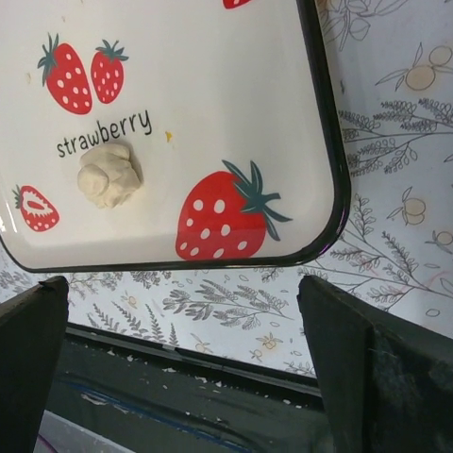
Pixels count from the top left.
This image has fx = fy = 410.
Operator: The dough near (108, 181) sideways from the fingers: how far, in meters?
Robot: 0.05 left
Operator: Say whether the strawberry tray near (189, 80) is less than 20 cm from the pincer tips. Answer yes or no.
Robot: yes
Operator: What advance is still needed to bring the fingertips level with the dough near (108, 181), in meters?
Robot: 0.12
